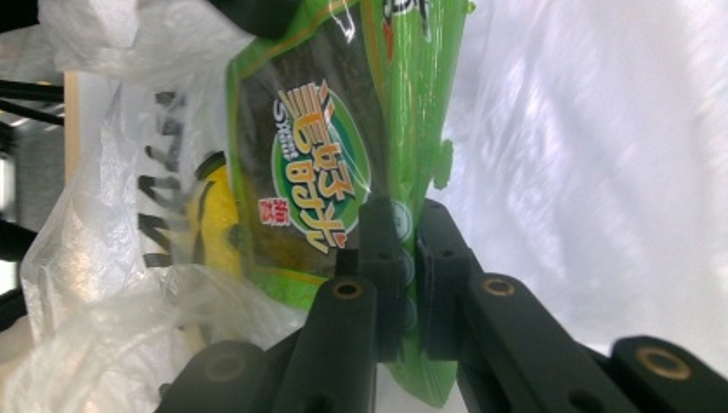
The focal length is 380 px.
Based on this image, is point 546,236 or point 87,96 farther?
point 87,96

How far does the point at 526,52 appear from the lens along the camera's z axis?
8.11 inches

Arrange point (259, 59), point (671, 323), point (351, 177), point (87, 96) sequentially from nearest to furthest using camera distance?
point (351, 177), point (259, 59), point (671, 323), point (87, 96)

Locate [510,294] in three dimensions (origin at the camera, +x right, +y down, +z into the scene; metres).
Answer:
(0.025, 0.015, 0.065)

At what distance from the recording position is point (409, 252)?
0.282ft

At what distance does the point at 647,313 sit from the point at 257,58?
0.603 feet

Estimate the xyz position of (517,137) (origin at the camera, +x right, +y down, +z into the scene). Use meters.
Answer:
(0.078, -0.035, 0.191)

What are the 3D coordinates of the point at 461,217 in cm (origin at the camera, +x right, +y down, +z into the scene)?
(4.7, 0.5, 18.2)

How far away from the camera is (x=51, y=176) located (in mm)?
1112

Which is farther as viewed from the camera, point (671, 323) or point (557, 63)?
point (557, 63)

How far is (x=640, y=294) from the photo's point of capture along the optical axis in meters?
0.158

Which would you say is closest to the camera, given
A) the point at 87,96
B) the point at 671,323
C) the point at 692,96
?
the point at 671,323

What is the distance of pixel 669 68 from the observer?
186 mm

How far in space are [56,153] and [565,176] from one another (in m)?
1.414

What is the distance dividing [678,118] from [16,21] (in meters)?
1.587

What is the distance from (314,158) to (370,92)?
27mm

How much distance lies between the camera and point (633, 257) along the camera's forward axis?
16.3 cm

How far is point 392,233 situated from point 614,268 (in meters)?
0.133

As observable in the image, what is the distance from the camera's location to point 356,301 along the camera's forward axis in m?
0.063

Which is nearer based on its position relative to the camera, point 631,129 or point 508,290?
point 508,290

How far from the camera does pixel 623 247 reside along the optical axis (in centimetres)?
16.5

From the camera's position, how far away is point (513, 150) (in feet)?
0.622

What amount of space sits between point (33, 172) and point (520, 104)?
4.687ft
